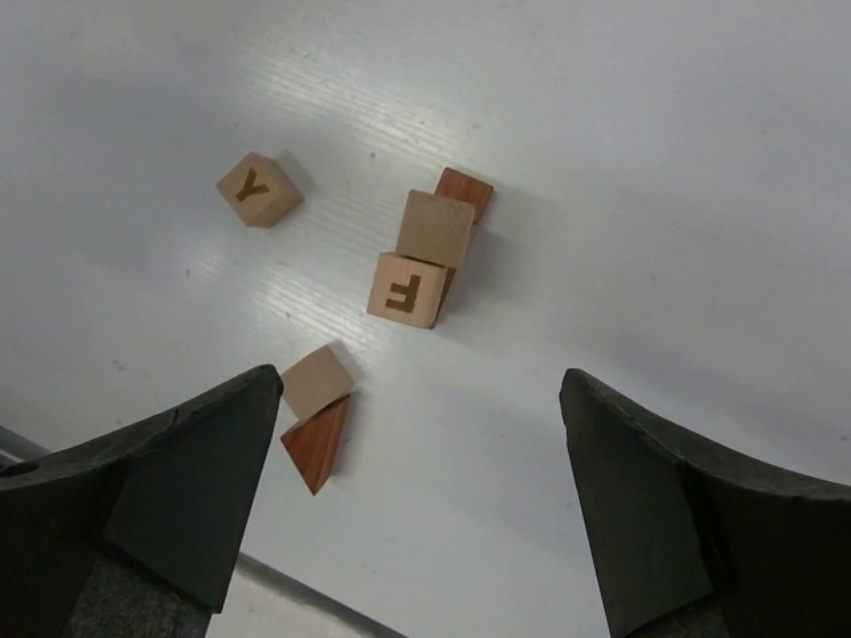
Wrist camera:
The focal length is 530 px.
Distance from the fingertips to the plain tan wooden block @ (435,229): 4 inches.
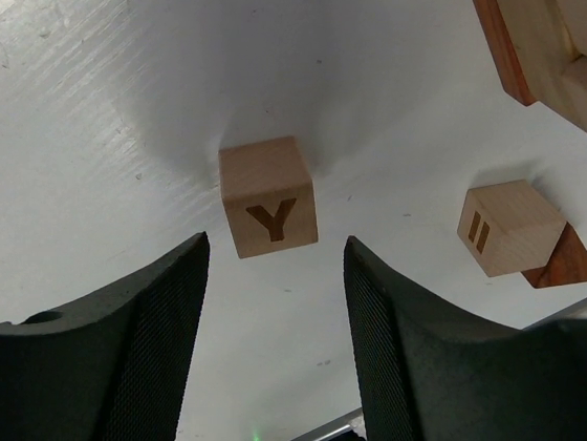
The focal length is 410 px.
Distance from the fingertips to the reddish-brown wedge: 6 inches.
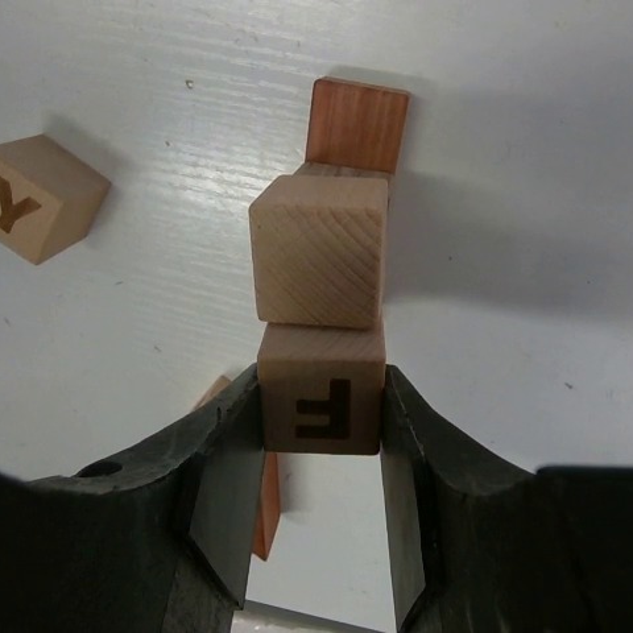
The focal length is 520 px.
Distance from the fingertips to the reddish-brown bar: 3 inches.
